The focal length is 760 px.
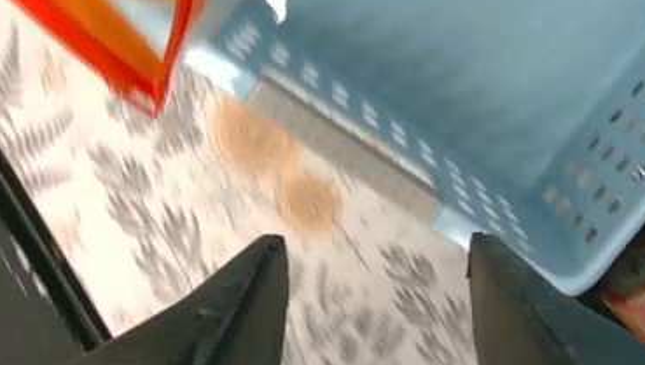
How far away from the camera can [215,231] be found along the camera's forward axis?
1.193ft

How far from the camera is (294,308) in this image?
375 mm

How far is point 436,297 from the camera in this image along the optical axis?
37.3 cm

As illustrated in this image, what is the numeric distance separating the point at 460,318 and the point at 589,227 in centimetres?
10.7

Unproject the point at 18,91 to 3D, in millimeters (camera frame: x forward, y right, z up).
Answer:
(345, -134, 41)

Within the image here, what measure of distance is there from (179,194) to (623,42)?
217 millimetres

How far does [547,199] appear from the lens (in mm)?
332

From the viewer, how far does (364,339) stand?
0.38 m

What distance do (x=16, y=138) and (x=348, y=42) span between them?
0.511 feet

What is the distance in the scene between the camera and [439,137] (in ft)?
1.14

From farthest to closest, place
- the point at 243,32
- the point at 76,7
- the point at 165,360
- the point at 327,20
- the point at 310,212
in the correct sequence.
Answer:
the point at 310,212 → the point at 327,20 → the point at 243,32 → the point at 76,7 → the point at 165,360

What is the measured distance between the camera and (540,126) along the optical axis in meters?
0.35

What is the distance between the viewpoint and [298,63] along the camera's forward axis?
31.5 cm

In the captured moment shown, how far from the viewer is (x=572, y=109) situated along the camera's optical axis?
34.3 cm

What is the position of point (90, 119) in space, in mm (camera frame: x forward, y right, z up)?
(348, -104, 29)

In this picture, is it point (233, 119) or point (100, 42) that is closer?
point (100, 42)

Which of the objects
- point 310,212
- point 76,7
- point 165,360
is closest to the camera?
point 165,360

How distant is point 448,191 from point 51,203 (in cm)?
18.6

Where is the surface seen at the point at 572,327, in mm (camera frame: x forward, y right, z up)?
(92, 31, -18)

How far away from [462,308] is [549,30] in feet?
0.47

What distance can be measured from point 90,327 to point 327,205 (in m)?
0.13

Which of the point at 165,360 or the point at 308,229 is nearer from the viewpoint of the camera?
the point at 165,360

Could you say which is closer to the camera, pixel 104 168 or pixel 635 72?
pixel 635 72
